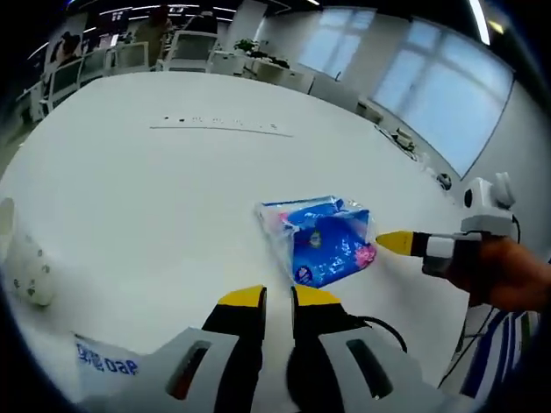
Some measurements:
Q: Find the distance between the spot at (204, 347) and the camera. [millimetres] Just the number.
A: 49
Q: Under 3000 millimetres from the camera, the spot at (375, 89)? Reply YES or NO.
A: YES
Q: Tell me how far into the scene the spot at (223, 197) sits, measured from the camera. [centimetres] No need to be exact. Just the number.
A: 21
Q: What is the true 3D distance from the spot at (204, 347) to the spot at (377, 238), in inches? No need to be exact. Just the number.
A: 8
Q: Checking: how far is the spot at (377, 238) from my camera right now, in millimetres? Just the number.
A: 193
